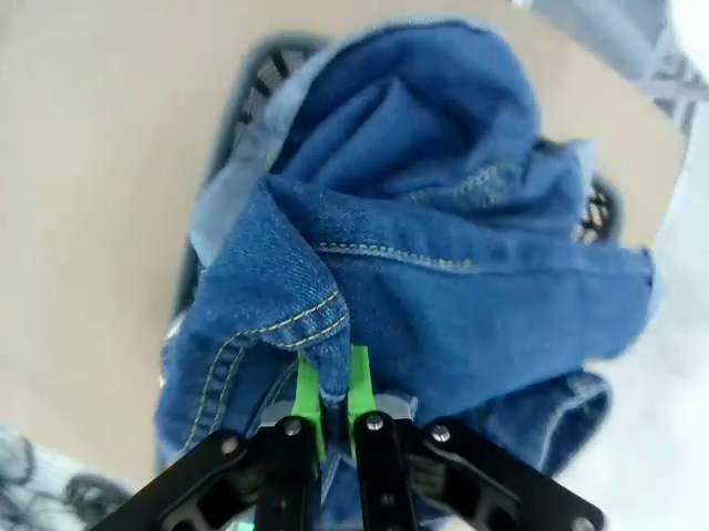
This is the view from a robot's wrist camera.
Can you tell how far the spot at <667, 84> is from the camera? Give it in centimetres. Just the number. 107.0
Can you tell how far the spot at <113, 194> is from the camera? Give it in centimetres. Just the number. 28.4
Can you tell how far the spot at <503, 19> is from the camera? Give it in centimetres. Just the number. 26.8
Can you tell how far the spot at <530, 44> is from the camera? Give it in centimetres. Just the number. 27.7
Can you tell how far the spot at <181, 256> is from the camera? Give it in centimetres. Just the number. 30.9
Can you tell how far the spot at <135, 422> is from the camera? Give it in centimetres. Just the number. 35.9
